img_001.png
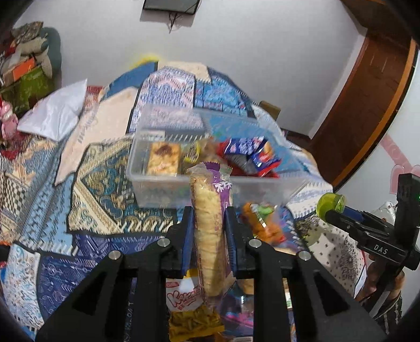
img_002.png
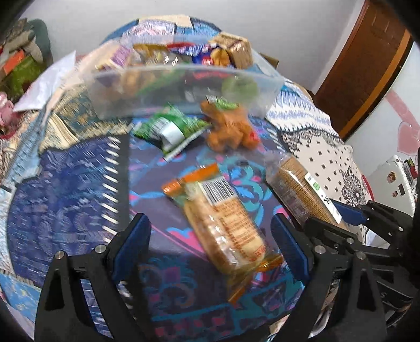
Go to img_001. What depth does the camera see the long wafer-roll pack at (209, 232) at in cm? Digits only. 10.3
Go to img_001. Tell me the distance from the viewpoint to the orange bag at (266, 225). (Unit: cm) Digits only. 19.6
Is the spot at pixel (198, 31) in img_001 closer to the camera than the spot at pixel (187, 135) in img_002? no
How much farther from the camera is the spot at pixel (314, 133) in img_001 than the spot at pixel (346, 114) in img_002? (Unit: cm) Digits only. 65.5
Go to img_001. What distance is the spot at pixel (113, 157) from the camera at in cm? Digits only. 24.7
